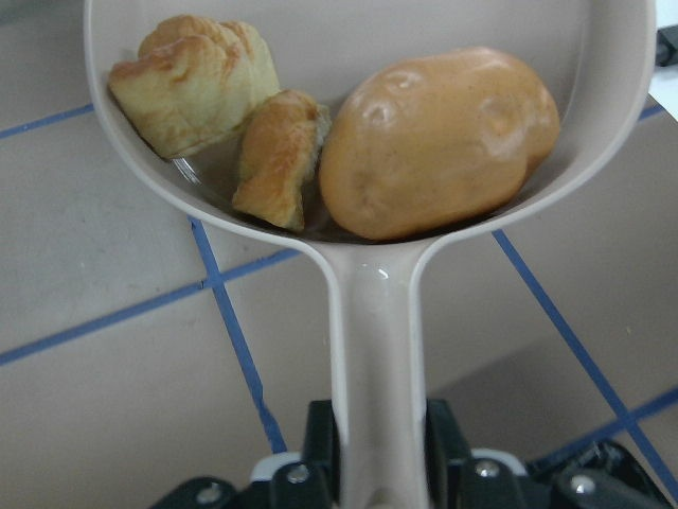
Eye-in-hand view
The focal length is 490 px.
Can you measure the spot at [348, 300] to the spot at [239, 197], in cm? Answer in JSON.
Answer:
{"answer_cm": 6.7}
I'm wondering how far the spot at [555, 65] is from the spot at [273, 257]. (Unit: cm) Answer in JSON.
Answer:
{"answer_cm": 27.2}
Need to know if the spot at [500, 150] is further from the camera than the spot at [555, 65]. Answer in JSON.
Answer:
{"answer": false}
